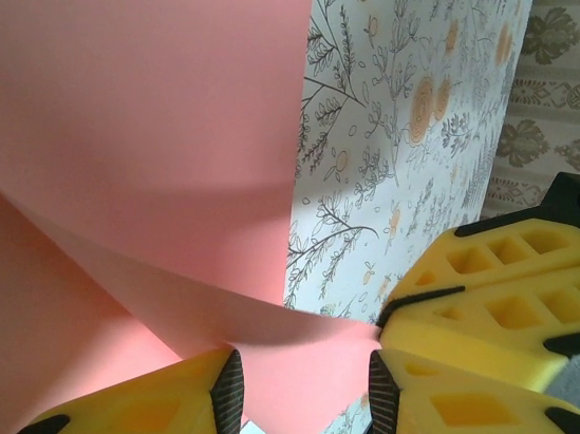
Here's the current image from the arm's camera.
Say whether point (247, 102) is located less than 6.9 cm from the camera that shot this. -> Nope.
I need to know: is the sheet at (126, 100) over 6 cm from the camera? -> Yep.
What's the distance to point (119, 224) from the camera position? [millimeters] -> Seen from the camera, point (119, 224) lies at a depth of 89 mm.
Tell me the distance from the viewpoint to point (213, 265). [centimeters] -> The range from the camera to point (213, 265) is 12.1 cm.
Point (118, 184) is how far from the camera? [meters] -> From where the picture was taken, point (118, 184) is about 0.087 m away.
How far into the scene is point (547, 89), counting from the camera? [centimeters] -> Seen from the camera, point (547, 89) lies at a depth of 52.7 cm.
